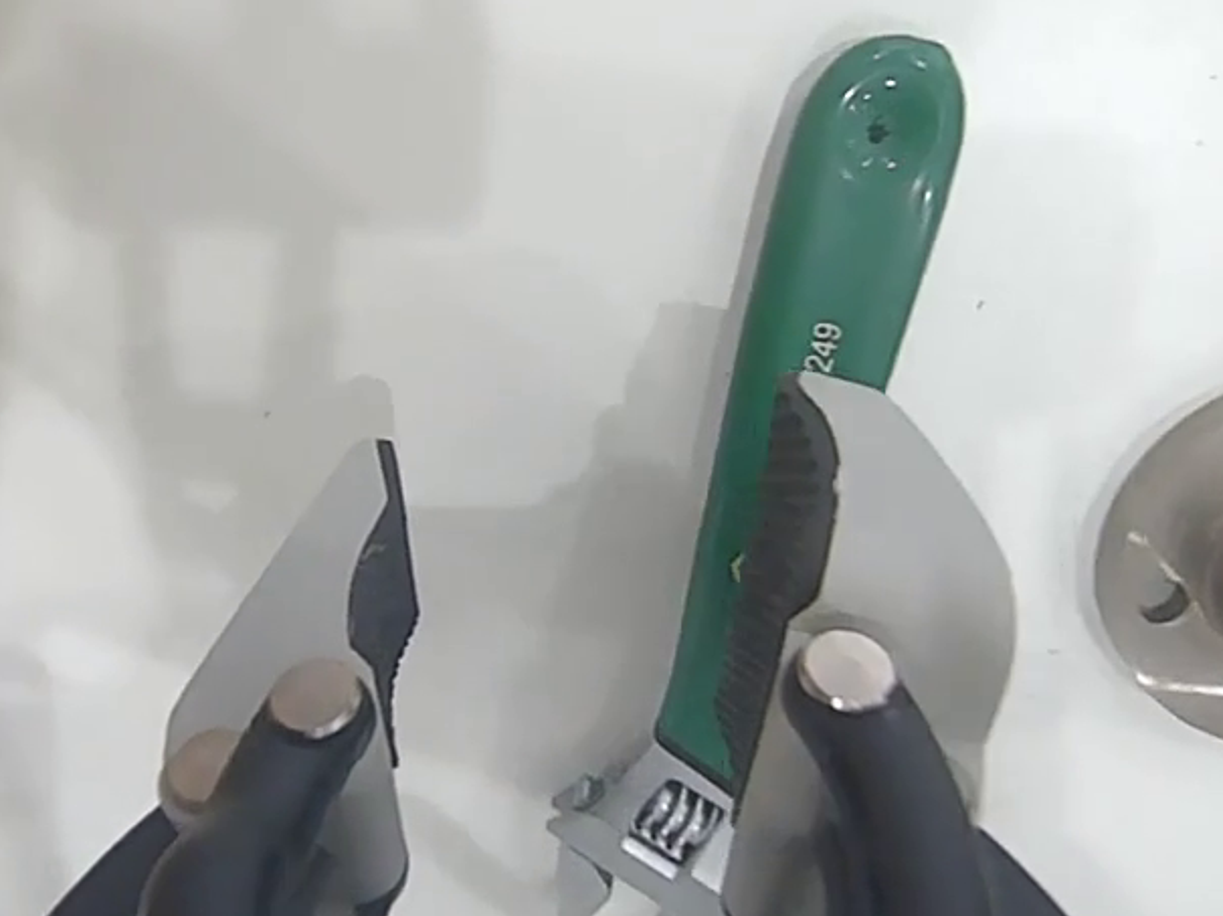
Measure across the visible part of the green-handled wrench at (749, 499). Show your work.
True span ≈ 13.2 cm
Edges: (644, 892), (874, 39)
Apparent span = √((874 − 644)² + (892 − 39)²) = 883 px
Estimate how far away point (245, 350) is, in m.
0.153
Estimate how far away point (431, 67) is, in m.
0.134
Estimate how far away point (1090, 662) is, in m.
0.149
